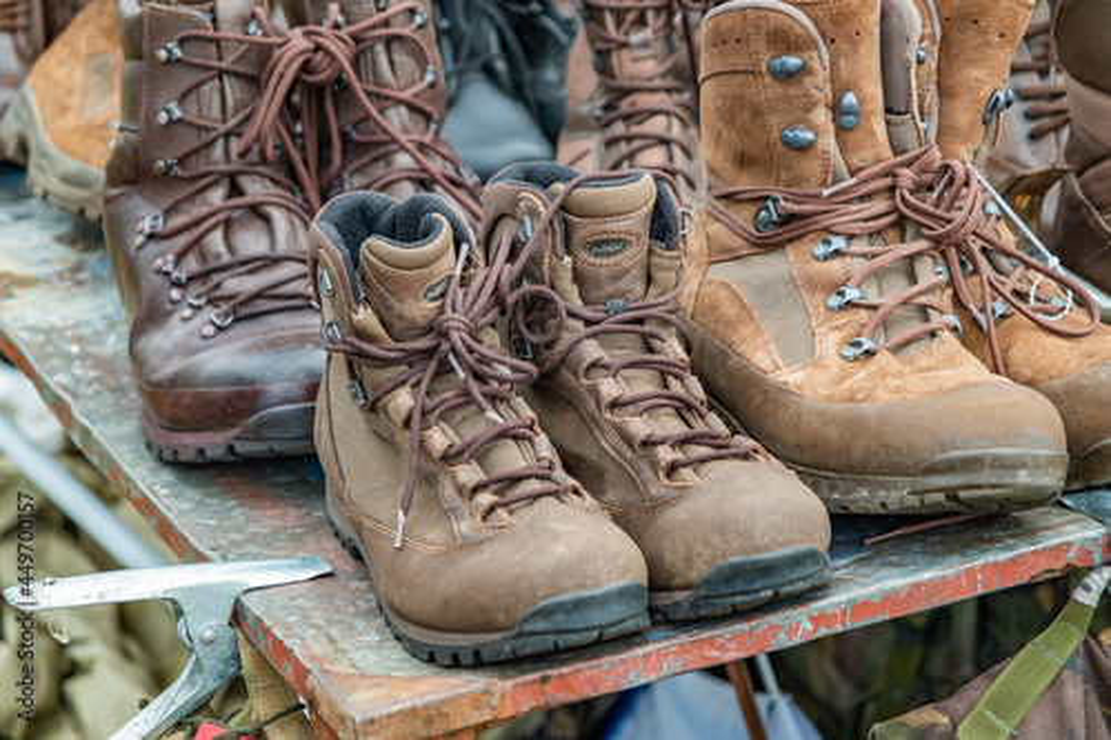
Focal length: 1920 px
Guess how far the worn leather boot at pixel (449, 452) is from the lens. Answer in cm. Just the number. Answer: 89.1
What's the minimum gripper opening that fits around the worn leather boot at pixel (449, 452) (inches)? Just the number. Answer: 4.1
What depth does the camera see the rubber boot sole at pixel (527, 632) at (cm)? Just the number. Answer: 84.9
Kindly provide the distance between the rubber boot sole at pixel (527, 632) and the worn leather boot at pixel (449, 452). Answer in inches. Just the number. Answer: 3.8
